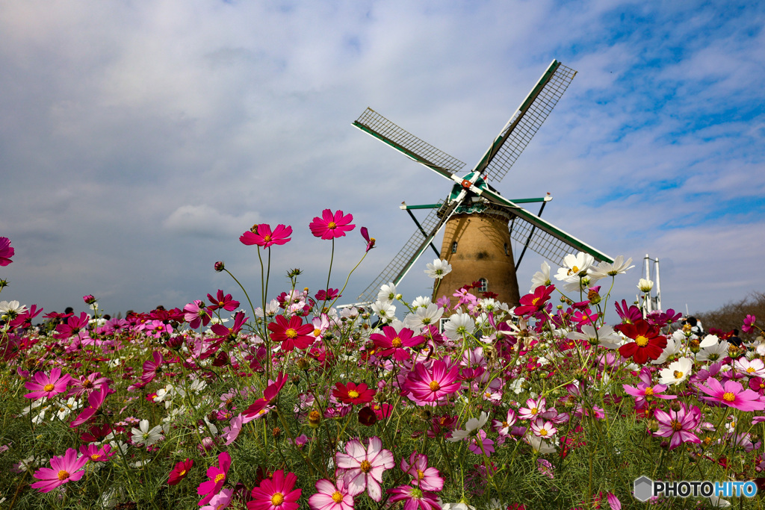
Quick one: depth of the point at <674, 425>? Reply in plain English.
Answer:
The point at <674, 425> is at a depth of 801 mm.
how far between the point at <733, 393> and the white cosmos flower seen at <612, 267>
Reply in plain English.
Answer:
A straight line from the point at <733, 393> to the white cosmos flower seen at <612, 267> would be 287 mm long.
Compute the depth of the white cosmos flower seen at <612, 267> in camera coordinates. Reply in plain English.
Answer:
From where the picture was taken, the white cosmos flower seen at <612, 267> is about 822 mm away.
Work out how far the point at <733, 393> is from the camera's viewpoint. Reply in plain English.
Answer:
From where the picture was taken, the point at <733, 393> is about 819 mm away.
